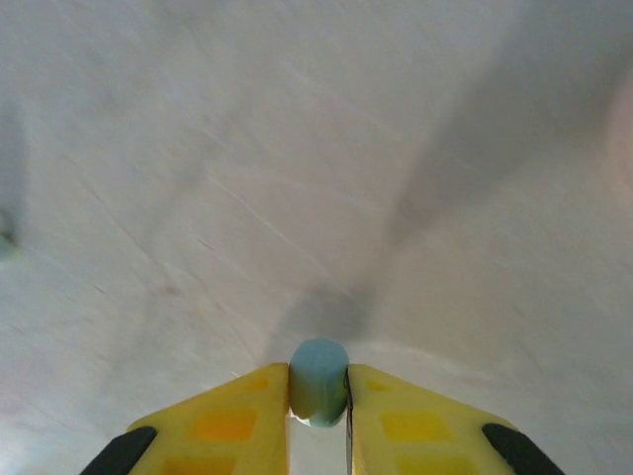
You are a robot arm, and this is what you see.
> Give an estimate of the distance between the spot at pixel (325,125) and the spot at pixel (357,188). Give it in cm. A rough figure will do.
2 cm
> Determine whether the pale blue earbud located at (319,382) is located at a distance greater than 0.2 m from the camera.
nope
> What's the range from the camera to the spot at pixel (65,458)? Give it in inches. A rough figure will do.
7 in
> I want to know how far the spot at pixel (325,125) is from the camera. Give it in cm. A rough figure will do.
10 cm
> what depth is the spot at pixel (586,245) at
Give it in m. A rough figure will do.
0.08 m
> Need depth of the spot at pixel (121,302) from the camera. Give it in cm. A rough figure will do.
14 cm
